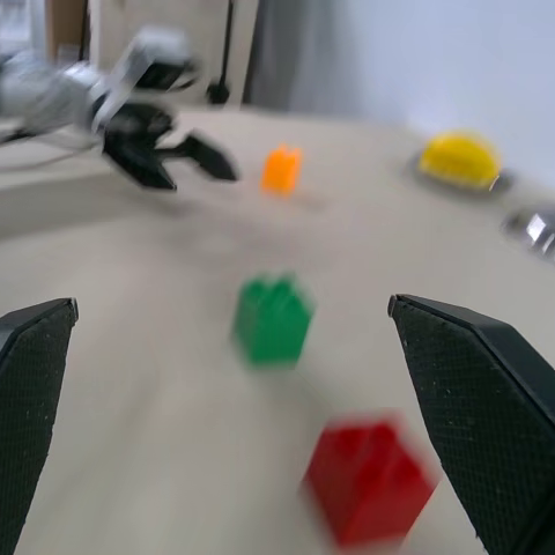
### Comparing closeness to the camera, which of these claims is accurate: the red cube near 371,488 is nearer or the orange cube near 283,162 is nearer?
the red cube is nearer

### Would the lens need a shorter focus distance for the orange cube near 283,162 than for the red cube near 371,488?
no

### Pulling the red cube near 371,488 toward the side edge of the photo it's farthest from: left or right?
left

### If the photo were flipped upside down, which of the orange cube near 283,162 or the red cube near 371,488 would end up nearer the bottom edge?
the orange cube

